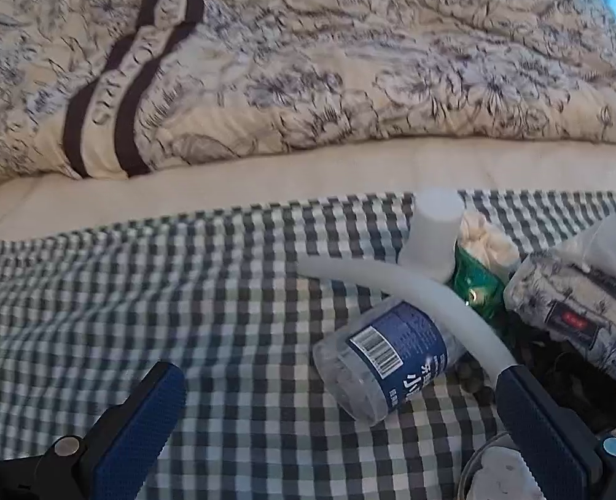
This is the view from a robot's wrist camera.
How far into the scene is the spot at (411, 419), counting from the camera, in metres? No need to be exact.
0.22 m
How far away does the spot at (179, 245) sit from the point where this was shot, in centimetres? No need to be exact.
34 cm
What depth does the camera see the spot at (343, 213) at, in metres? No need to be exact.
0.35 m
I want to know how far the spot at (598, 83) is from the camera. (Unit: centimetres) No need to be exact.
41 cm
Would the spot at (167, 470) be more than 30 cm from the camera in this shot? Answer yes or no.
no
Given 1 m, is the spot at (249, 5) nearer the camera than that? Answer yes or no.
yes
